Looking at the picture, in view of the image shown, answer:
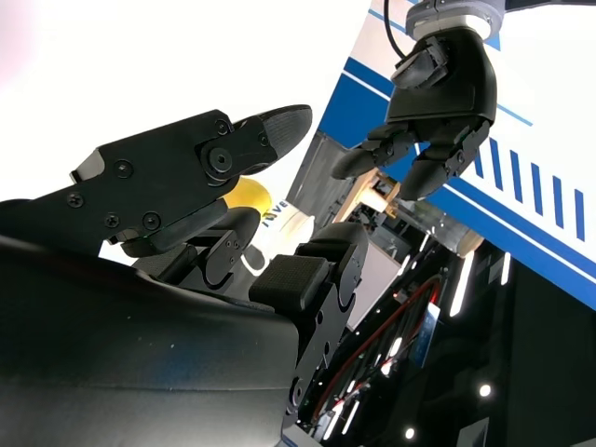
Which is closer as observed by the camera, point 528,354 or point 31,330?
point 31,330

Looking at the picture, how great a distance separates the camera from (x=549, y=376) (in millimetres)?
2755

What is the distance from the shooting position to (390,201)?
1622 mm

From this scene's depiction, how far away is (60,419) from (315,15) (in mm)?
457

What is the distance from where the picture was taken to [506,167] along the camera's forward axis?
1044mm

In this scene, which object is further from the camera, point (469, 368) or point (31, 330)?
point (469, 368)

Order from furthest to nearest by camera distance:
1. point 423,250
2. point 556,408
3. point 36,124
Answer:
point 423,250 → point 556,408 → point 36,124

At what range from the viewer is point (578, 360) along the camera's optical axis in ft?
8.749

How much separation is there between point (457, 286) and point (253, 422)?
4.808 metres

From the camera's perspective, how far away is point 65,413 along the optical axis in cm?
5.1

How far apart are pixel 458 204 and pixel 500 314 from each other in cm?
305.0

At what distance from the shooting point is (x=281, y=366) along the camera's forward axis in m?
0.084

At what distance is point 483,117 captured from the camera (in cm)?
32.2

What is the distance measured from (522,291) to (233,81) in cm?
403.3

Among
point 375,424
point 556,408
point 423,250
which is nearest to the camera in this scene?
point 556,408

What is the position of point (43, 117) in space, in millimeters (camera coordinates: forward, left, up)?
(206, 146, 62)

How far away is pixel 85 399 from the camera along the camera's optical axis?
0.053m

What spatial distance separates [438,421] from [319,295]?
12.724 ft

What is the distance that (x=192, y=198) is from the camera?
0.081 m

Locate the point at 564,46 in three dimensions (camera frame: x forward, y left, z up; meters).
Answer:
(0.814, -0.593, 0.404)

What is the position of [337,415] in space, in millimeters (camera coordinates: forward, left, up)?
(4511, -457, -2343)

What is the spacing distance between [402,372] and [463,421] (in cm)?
112.4

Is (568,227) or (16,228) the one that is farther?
(568,227)
